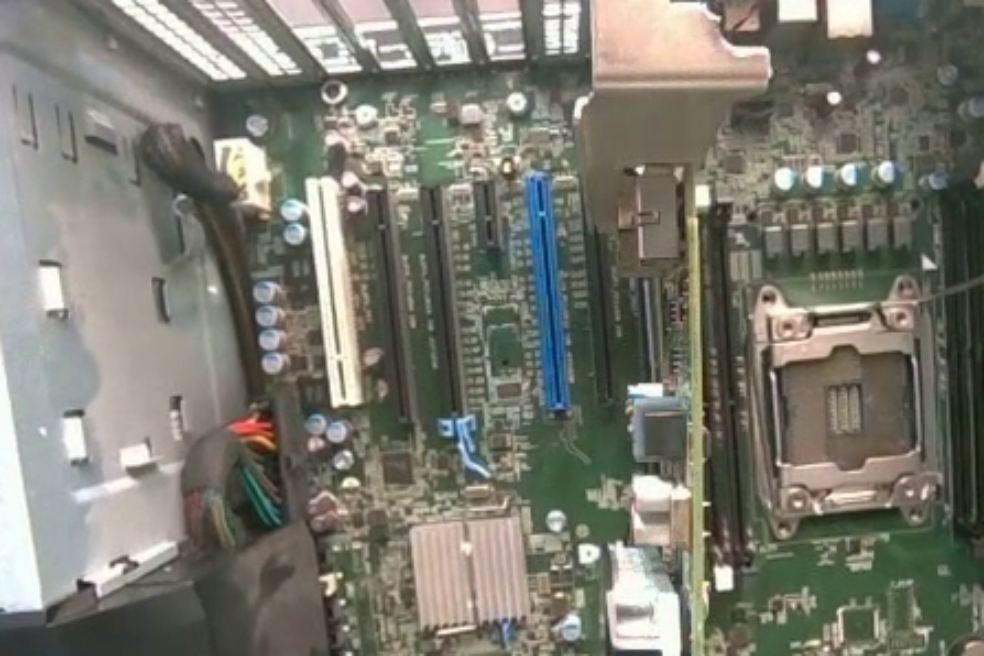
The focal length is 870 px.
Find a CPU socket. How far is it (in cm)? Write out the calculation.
Location: (842, 412)
Opposite edges: (836, 306), (851, 512)
Span in pixels = sqrt((851 - 836)^2 + (512 - 306)^2) = 207 px
True span: about 8.4 cm
Distance from the camera = focal length * true span / span in pixels = 870 * 8.4 / 207 = 35.3 cm
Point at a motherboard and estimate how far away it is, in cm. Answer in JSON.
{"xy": [485, 375], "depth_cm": 34.5}
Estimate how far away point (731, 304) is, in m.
0.344
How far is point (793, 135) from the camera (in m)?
0.340
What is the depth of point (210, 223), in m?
0.315
